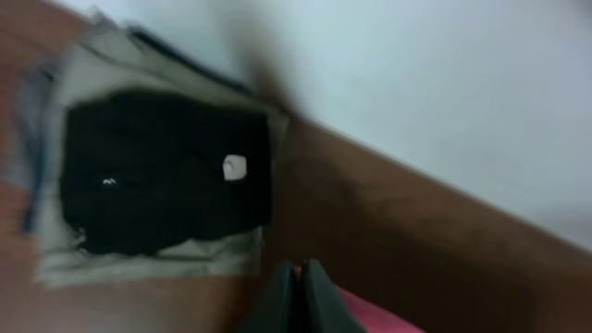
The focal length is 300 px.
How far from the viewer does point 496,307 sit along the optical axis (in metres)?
0.623

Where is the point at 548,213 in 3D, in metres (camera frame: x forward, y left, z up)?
(0.634, -0.533, -0.099)

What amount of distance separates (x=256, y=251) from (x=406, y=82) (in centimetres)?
31.7

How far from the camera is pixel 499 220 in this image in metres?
0.699

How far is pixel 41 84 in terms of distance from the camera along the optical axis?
396mm

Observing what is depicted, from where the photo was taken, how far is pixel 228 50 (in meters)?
0.442

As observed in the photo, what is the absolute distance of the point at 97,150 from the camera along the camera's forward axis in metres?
0.315

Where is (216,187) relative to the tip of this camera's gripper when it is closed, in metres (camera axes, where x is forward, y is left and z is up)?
(0.266, 0.097, 0.009)

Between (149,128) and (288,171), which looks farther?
(288,171)

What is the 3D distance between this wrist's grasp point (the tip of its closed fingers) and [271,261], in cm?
39.6

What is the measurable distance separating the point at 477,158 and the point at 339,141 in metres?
0.242

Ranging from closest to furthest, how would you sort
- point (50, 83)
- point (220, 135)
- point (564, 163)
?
point (220, 135)
point (50, 83)
point (564, 163)

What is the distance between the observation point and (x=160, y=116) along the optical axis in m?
0.342

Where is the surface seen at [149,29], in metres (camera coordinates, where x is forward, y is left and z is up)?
(0.452, 0.226, 0.209)

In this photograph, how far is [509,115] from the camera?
0.402 metres

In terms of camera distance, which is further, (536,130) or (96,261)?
(536,130)

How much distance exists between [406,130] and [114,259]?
17.85 inches

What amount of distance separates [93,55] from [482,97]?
0.498 meters

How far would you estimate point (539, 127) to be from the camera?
0.405 metres

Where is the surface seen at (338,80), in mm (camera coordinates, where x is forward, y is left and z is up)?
(437, -58, 125)

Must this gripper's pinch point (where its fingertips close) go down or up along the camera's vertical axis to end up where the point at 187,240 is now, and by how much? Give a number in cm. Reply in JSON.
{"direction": "down", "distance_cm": 5.6}

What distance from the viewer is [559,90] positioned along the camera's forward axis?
0.345 metres

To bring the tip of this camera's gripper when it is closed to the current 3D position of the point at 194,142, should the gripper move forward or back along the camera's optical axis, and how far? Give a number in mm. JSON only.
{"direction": "forward", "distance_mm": 252}

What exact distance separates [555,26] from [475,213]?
48.3 cm

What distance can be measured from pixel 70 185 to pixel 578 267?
109.0cm

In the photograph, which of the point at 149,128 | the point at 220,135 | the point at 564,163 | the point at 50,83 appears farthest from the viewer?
the point at 564,163

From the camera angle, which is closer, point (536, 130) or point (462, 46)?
point (462, 46)
